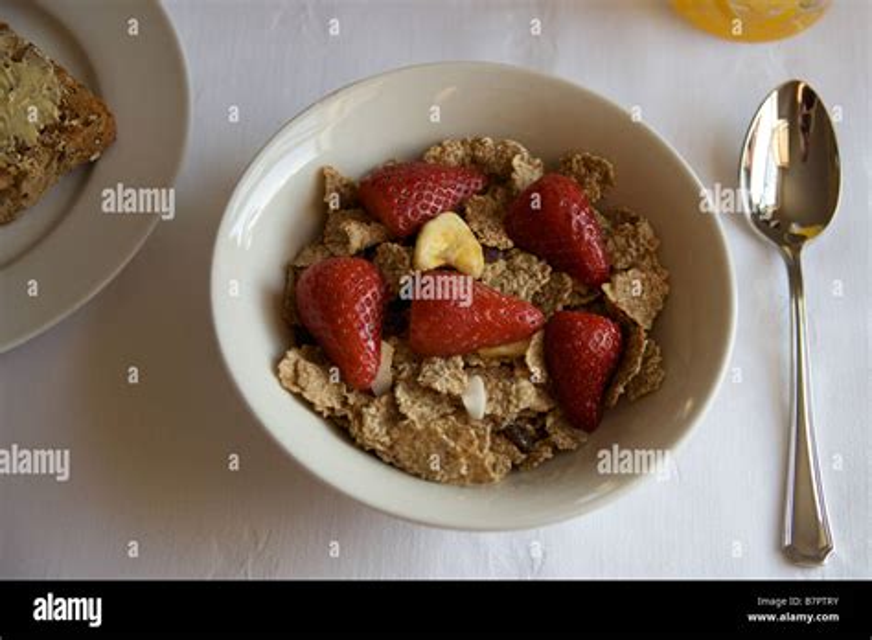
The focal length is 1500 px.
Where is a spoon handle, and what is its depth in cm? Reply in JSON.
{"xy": [803, 449], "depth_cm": 53.5}
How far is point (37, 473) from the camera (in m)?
0.532
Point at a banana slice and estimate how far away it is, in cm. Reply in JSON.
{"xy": [447, 245], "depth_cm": 51.4}
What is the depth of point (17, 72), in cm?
55.8
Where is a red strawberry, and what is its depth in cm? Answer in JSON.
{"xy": [468, 317], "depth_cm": 49.8}
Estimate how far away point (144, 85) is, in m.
0.567
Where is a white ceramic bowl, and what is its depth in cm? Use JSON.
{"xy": [407, 133], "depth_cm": 53.8}
